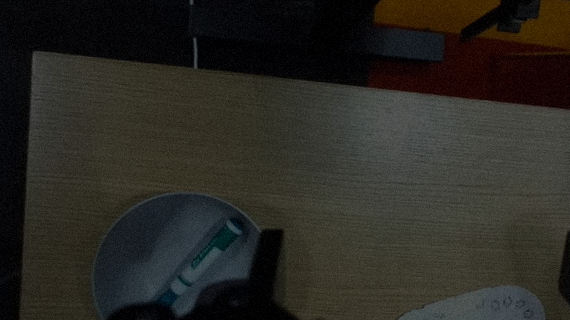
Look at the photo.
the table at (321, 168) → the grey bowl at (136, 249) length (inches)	8
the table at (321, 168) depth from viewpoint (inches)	22
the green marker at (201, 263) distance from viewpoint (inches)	22
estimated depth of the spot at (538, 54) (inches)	53
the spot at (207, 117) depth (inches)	22
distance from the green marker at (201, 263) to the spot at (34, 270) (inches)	7
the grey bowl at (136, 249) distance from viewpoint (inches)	21
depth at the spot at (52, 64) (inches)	21
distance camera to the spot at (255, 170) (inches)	22
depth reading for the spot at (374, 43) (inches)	49
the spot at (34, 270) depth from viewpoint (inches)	21
